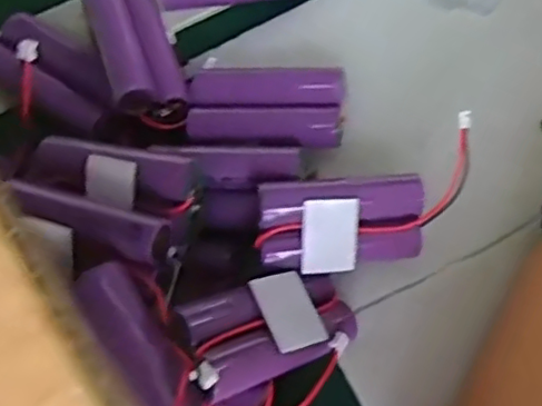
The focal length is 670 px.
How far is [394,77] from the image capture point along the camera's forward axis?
304 millimetres

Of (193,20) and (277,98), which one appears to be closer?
(277,98)

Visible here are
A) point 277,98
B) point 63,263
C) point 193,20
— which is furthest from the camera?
point 193,20

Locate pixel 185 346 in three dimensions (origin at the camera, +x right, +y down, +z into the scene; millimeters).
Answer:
(-27, 48, 233)

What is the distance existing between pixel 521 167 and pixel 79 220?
18.7cm

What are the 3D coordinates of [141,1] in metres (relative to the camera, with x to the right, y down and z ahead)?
(-0.060, -0.095, 0.323)

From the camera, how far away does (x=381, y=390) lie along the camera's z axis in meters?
0.264

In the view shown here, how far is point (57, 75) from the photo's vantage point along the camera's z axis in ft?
1.035

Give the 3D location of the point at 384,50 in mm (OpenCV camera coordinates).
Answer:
(54, -72, 308)

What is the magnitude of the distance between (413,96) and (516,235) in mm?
79

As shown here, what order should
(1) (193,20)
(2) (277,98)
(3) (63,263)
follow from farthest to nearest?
(1) (193,20)
(2) (277,98)
(3) (63,263)

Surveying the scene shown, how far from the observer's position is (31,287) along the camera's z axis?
0.103m

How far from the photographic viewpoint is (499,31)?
31.1 cm

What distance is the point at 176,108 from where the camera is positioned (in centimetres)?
30.1

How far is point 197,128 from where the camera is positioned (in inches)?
11.66

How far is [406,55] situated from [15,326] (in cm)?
24.6

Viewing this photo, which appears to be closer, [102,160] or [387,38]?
[102,160]

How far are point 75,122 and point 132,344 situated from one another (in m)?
0.114

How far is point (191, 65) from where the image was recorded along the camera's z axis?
1.045 ft

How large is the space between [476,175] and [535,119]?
0.042 metres

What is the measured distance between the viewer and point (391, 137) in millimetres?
293

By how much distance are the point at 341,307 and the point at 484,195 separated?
0.273 ft
